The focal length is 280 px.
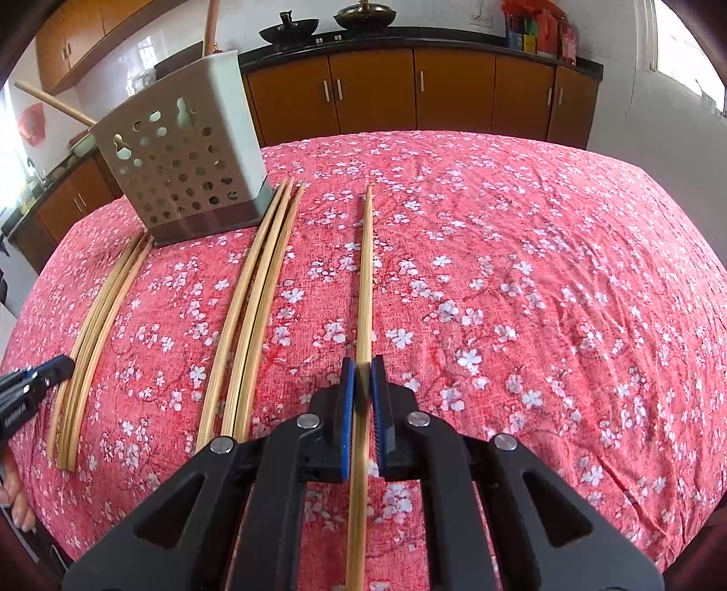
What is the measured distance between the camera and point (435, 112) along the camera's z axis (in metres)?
1.161

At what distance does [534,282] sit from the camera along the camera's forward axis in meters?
0.157

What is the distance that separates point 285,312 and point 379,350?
0.061m

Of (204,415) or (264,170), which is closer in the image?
(204,415)

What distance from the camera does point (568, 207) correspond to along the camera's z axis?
21.0 centimetres

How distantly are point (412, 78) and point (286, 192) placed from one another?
125.0 centimetres

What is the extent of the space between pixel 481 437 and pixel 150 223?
0.307 metres

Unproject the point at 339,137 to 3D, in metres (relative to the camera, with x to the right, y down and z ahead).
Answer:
(-0.031, -0.212, 0.333)

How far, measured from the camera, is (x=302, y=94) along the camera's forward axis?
3.454 feet

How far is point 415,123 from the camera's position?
1215 mm

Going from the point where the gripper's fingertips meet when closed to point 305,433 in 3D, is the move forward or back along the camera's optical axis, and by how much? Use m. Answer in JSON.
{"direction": "back", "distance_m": 0.057}

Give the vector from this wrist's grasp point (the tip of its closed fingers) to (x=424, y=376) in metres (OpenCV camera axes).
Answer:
(0.028, 0.002, 0.000)

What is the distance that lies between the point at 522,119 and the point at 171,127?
1671 millimetres

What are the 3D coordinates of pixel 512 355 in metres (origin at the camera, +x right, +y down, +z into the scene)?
(0.078, 0.031, 0.129)

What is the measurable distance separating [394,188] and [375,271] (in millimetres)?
103

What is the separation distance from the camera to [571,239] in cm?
17.7

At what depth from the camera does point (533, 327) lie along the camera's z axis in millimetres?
138

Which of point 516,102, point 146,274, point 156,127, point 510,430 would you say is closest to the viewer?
point 510,430

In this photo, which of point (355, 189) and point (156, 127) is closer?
point (156, 127)

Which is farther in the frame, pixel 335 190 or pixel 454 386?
pixel 335 190

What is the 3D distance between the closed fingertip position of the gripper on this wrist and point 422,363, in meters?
0.029

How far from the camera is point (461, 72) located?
3.211 feet

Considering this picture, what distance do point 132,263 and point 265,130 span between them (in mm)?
1272

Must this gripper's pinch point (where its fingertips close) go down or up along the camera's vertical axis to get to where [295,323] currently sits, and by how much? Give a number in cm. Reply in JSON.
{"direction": "up", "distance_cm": 2.1}

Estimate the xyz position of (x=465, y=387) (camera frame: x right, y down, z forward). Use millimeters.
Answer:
(49, 44, 123)

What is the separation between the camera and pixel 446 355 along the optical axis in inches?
5.31

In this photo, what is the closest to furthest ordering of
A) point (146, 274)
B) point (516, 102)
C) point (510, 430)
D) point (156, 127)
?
point (510, 430) → point (156, 127) → point (146, 274) → point (516, 102)
